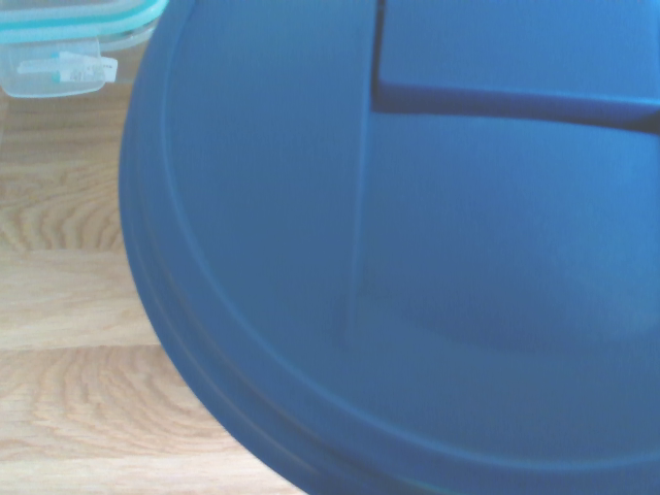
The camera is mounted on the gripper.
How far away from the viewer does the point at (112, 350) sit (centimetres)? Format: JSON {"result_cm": 29.8}
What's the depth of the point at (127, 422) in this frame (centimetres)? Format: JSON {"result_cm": 28.7}
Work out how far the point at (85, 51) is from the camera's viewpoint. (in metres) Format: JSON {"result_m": 0.298}
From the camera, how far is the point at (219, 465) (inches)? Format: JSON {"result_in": 11.1}
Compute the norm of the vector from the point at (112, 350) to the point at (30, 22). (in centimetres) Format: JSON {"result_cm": 15.3}
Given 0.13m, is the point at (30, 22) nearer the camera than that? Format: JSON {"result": false}
